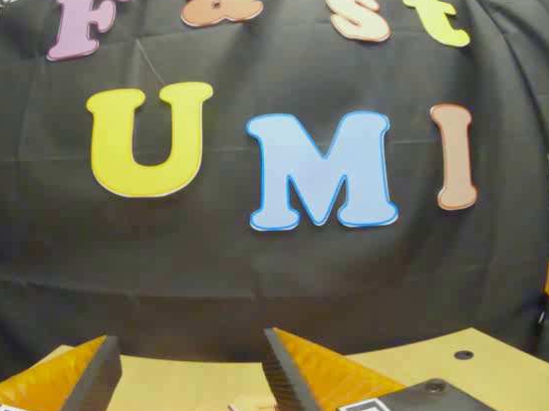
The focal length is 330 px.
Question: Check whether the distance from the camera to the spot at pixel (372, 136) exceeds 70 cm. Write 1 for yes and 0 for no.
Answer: 0

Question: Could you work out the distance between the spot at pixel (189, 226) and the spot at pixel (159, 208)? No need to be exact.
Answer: 6 cm.

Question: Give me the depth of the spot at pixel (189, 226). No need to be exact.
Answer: 47 cm.

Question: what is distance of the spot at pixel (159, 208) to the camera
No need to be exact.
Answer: 46 cm.

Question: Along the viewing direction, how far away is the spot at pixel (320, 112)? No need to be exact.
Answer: 47 cm.

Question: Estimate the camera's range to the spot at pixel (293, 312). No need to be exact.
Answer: 51 cm.

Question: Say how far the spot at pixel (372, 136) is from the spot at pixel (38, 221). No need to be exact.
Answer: 58 cm.

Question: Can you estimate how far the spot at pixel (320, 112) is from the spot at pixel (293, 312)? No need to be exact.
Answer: 36 cm.

